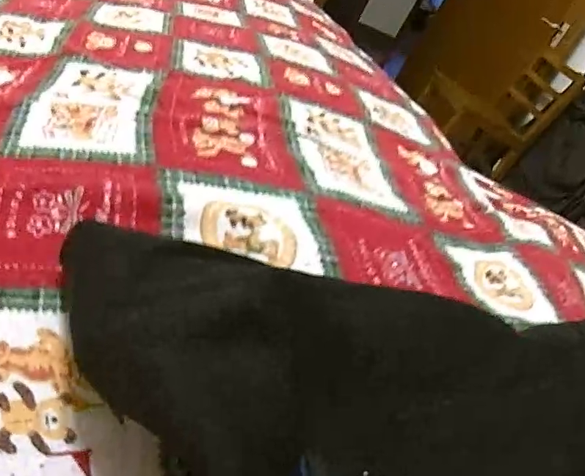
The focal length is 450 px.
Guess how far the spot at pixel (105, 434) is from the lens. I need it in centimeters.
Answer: Maybe 13.7 cm.
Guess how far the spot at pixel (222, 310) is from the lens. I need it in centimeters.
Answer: Maybe 12.2 cm.
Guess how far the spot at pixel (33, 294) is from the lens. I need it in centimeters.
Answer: Maybe 16.5 cm.
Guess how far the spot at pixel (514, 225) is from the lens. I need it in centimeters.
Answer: Maybe 39.1 cm.
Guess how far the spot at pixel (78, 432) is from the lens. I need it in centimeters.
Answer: Maybe 13.3 cm.
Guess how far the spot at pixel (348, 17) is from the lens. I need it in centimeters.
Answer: Maybe 365.6 cm.
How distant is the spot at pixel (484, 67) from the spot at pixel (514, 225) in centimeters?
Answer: The distance is about 205.4 cm.
